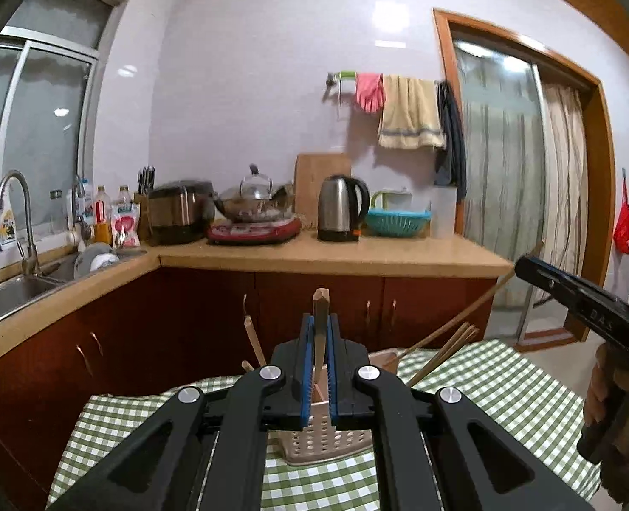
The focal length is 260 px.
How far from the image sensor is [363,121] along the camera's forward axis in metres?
1.093

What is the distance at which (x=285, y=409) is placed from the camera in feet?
0.211

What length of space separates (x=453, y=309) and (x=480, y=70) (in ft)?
5.061

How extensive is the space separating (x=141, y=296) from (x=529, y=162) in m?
2.118

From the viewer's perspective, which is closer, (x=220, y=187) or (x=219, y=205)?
(x=219, y=205)

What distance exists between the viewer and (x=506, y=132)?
1180 mm

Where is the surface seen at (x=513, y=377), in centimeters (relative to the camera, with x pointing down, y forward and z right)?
(27.2, 40.8, 44.0)

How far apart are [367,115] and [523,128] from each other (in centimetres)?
112.3

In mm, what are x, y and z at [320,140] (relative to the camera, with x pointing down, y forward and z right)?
(-540, 1145, 26)

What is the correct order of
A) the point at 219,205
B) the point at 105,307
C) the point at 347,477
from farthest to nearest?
the point at 219,205 → the point at 105,307 → the point at 347,477

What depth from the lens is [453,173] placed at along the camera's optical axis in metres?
1.001

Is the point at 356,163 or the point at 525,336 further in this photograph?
the point at 525,336

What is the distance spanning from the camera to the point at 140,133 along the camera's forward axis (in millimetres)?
1175

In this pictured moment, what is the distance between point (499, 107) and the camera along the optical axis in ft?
3.759

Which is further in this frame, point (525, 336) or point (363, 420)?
point (525, 336)

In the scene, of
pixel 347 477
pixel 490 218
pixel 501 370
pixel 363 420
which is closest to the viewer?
pixel 363 420

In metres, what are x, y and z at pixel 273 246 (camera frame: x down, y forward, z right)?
(-0.030, 0.840, -0.133)

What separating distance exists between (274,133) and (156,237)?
72.5 centimetres

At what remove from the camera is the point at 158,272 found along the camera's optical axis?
2.532ft

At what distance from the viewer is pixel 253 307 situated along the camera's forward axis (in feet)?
2.506

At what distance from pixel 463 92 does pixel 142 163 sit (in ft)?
6.469

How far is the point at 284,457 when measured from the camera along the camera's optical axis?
0.302m

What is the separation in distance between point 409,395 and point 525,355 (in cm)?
202.2
